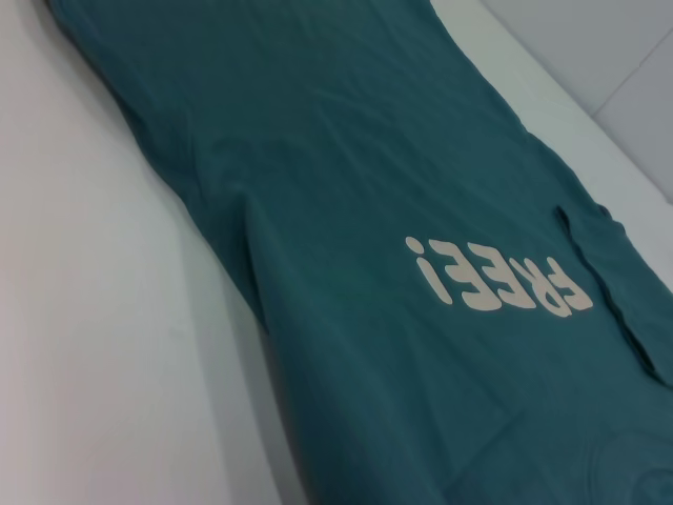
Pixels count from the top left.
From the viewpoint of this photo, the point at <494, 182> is 52.7 cm away.
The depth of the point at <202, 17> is 43.3 cm.
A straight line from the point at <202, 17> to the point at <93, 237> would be 24.8 cm long.
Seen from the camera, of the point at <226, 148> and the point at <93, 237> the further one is the point at <226, 148>.
